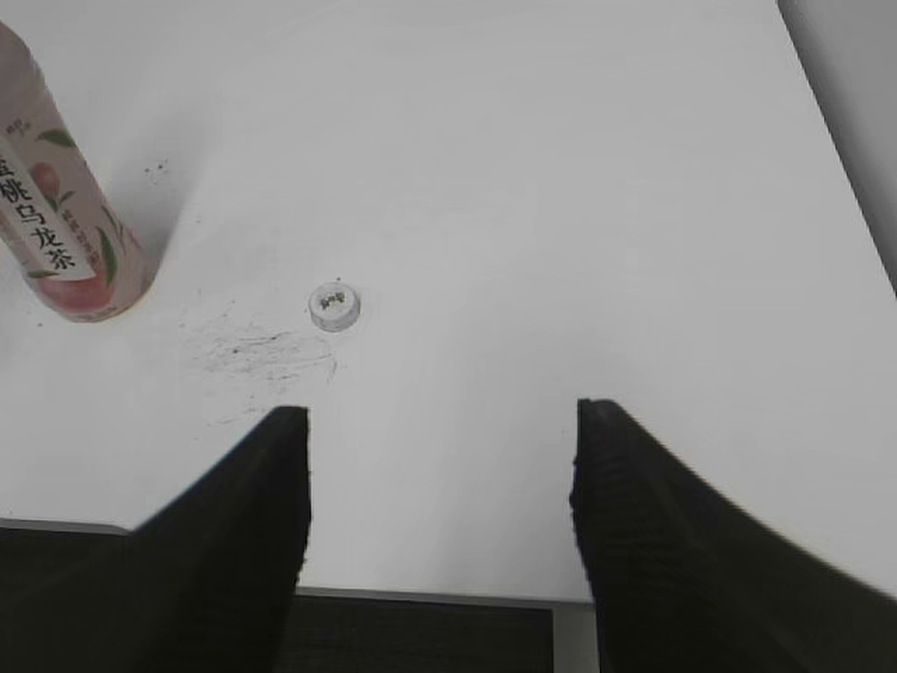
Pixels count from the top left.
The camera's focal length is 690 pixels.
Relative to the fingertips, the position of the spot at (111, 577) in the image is lower.
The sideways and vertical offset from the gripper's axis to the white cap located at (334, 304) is 6.3 centimeters left and 9.8 centimeters down.
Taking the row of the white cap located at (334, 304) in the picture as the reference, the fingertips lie below it.
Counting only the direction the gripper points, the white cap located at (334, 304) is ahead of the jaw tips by 28.7 centimeters.
